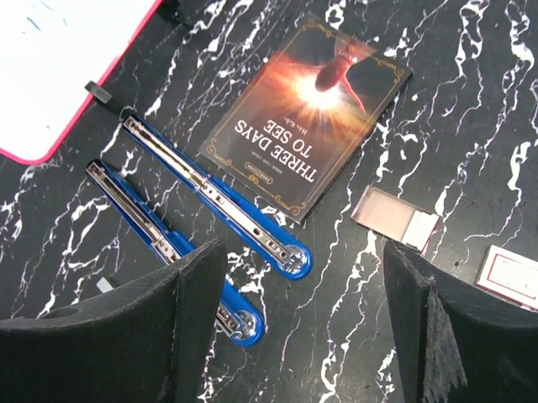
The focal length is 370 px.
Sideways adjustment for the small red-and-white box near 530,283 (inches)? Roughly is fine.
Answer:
Best guess: 7 in to the right.
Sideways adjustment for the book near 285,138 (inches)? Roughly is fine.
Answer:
Best guess: 1 in to the left.
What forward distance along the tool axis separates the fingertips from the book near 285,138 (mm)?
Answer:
That'd be 232 mm.
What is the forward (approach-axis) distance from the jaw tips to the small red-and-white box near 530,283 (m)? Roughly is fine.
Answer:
0.07 m along the approach axis.
